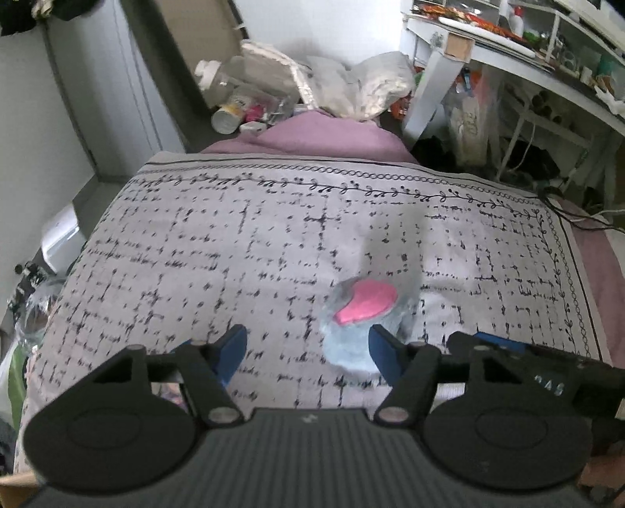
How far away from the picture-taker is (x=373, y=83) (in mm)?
497

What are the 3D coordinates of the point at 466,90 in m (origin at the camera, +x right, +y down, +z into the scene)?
(0.398, -0.431, 0.565)

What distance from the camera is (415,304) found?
11.35 inches

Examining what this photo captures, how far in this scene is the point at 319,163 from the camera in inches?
16.41

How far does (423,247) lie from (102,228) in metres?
0.457

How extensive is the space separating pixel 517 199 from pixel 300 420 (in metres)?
0.489

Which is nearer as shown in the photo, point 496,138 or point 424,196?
point 424,196

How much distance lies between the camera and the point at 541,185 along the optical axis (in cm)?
66.8

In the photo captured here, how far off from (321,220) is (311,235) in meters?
0.027

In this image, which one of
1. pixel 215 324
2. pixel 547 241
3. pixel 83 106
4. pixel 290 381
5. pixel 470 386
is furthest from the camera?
pixel 83 106

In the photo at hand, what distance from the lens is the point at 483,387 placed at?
0.063 m

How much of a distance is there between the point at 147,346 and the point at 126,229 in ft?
0.604

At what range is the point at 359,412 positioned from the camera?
0.061m

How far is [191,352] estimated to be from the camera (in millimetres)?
90

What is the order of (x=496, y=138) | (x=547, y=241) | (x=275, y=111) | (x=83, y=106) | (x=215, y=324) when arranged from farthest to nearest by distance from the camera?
(x=83, y=106), (x=496, y=138), (x=275, y=111), (x=547, y=241), (x=215, y=324)

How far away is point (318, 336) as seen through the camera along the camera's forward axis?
27.8 cm

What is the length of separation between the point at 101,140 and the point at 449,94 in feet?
4.599

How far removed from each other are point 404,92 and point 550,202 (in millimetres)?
347

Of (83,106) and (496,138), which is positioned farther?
(83,106)

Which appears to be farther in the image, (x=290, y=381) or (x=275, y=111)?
(x=275, y=111)

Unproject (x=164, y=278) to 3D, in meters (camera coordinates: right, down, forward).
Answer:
(-0.173, 0.020, 0.318)

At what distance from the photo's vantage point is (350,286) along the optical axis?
0.242 metres

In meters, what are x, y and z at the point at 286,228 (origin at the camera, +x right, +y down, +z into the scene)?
(-0.028, -0.039, 0.351)
